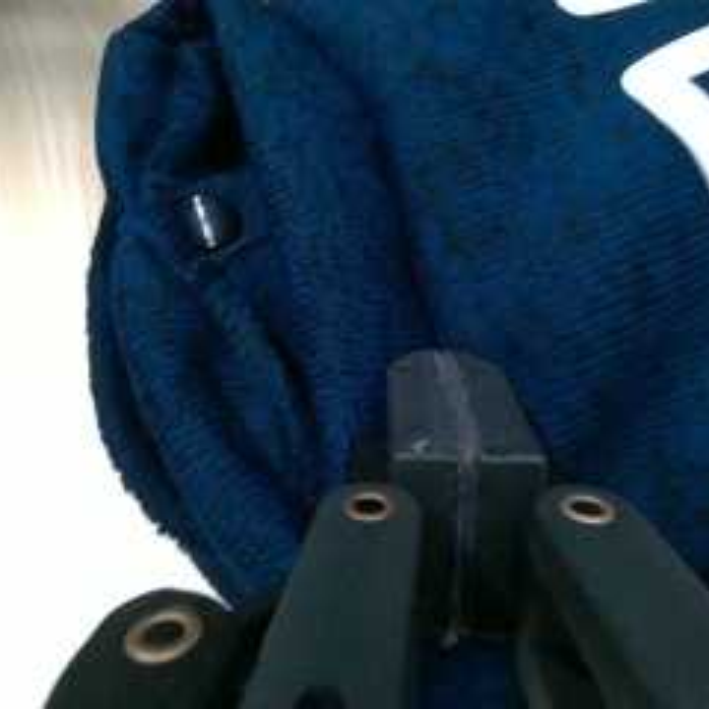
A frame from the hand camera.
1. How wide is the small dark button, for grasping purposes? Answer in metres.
approx. 0.011 meters
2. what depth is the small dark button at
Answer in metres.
approx. 0.131 meters
